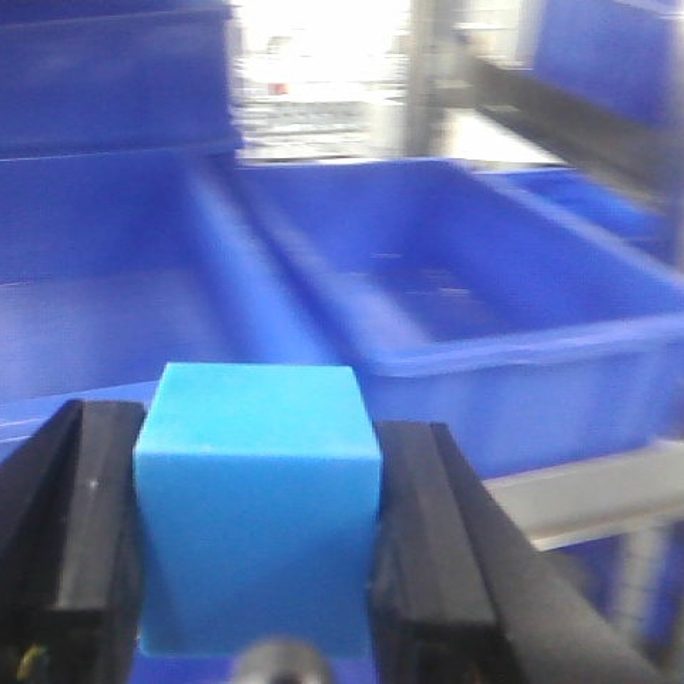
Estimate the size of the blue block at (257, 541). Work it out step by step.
Physical span ≈ 4.4 cm
Endpoints: (257, 365), (257, 639)
Span in pixels = 639 - 365 = 274 px
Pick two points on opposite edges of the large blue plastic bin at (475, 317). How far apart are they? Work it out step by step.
Physical span ≈ 50.5 cm
Endpoints: (248, 198), (679, 425)
Span in pixels = √((679 - 248)² + (425 - 198)²) = 487 px
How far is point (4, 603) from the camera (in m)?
0.07
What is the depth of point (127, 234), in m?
0.83
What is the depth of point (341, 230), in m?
0.94
